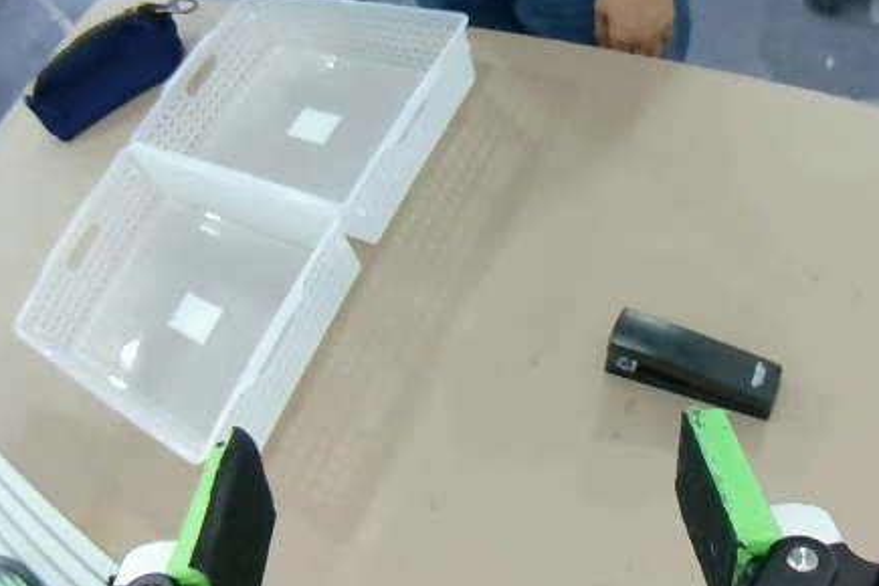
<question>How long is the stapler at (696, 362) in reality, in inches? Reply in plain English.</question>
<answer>The length of the stapler at (696, 362) is about 4.4in.</answer>
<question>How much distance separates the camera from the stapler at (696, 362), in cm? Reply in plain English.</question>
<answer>The range from the camera to the stapler at (696, 362) is 45.3cm.</answer>
